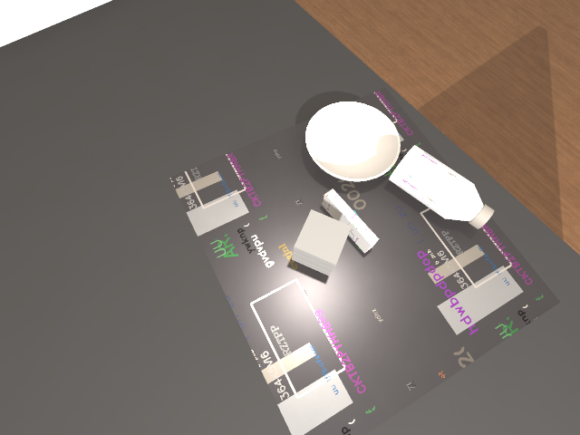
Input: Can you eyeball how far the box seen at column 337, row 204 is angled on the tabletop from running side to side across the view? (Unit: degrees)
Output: 52°
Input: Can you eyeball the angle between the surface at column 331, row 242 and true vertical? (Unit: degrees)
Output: 90°
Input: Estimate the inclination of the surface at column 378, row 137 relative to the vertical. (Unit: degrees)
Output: 54°
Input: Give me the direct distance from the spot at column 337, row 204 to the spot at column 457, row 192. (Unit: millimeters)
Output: 143 millimeters
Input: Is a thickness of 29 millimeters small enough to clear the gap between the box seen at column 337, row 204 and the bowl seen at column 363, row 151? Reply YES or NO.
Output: NO
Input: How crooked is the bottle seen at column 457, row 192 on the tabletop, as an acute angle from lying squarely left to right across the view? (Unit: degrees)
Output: 40°
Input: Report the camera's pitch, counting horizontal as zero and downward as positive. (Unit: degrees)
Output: 67°
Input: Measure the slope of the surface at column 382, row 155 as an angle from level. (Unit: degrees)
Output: 38°
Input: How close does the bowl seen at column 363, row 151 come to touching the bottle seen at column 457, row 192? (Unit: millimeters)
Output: 6 millimeters
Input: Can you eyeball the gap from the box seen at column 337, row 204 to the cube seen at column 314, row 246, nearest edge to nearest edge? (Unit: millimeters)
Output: 10 millimeters
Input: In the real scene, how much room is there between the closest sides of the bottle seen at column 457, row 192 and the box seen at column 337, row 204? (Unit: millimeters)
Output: 74 millimeters
